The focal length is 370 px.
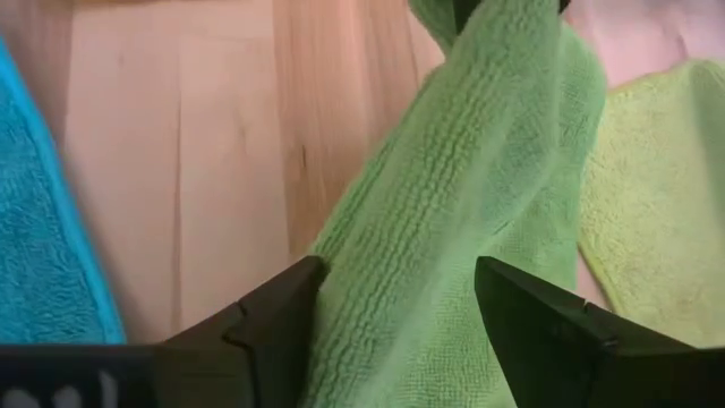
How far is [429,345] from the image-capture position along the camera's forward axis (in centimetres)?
15.9

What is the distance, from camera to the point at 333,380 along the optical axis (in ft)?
0.273

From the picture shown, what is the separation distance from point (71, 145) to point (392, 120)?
14.2 centimetres

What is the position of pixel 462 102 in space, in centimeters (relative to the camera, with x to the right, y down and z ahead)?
(2.1, -2.2, 8.0)

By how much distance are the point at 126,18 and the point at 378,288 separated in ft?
0.581

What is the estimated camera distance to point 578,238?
20.1 cm

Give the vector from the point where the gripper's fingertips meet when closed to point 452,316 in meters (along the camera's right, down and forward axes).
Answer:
(0.028, 0.031, 0.053)

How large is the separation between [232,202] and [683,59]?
33.6 cm

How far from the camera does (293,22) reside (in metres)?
0.192

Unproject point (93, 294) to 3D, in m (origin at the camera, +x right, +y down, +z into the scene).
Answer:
(-0.100, 0.032, 0.134)

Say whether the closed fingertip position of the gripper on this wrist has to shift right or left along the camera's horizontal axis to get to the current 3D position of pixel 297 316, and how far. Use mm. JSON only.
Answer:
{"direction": "left", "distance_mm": 26}

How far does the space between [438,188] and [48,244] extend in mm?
145

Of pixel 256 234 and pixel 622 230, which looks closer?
pixel 256 234

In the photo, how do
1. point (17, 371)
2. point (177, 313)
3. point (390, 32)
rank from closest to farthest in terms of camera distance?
point (17, 371)
point (177, 313)
point (390, 32)

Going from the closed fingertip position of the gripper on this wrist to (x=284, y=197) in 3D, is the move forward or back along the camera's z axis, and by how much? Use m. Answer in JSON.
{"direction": "forward", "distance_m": 0.057}

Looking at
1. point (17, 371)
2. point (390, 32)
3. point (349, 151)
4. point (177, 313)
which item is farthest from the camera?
point (390, 32)

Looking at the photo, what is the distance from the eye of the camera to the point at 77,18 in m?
0.162

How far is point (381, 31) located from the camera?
206mm

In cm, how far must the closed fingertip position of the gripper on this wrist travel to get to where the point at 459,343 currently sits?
7.6

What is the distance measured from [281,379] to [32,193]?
133mm

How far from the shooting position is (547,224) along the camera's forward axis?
0.617 ft

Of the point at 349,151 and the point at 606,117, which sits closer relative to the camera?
the point at 349,151

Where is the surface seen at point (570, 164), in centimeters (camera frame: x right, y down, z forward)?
(10.9, -2.2, 19.5)

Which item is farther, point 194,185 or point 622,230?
point 622,230

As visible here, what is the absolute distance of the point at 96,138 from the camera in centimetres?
15.2

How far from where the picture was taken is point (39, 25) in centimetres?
15.7
